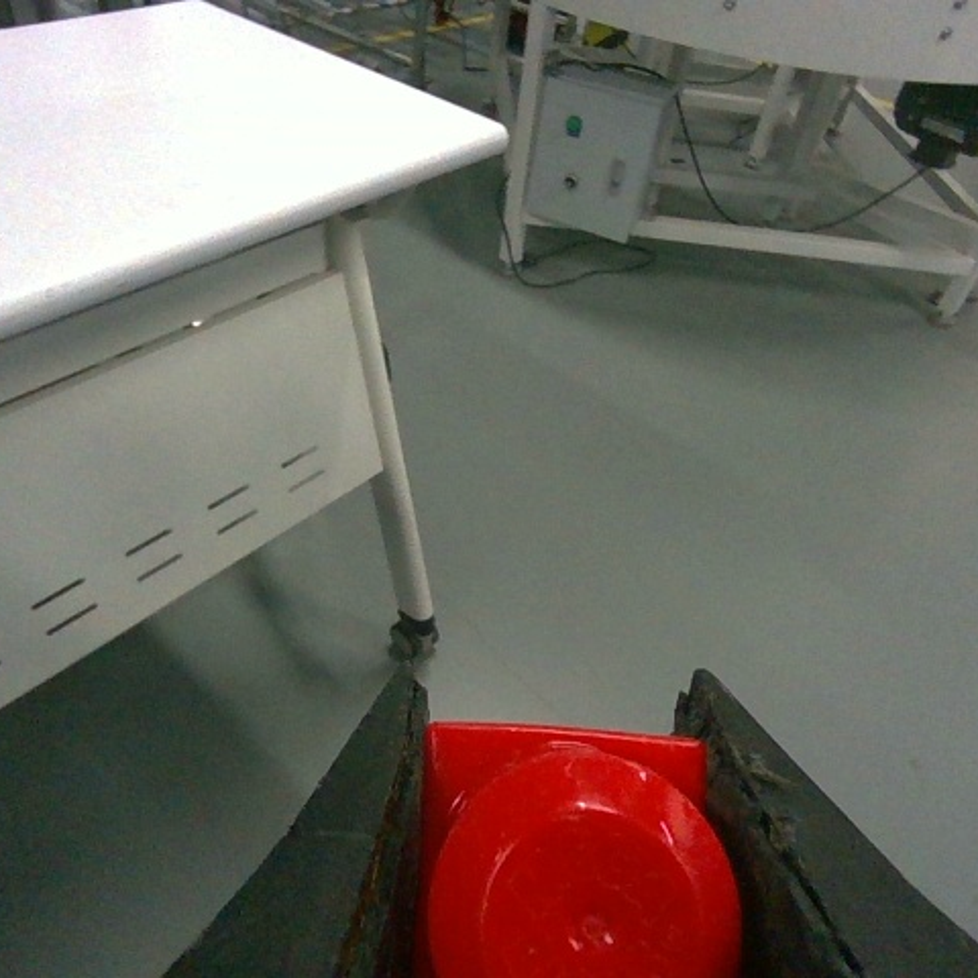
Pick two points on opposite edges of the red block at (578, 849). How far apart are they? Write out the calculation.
Physical size ≈ 2.9 cm
Edges: (420, 849), (724, 849)
Size in pixels = 724 - 420 = 304 px
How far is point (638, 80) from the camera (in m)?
1.69
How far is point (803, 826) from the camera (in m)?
0.07
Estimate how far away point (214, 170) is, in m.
0.63
